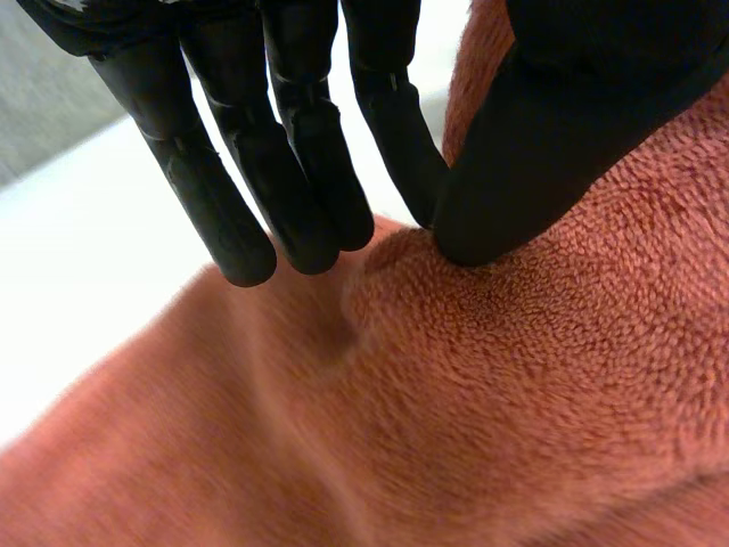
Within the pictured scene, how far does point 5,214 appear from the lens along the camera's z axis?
0.481 meters

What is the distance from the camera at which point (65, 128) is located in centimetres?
58.7

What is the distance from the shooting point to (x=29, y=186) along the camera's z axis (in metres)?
0.525

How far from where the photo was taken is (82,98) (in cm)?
59.6

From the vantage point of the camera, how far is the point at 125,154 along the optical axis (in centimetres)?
54.0

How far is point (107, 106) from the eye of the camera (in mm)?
622
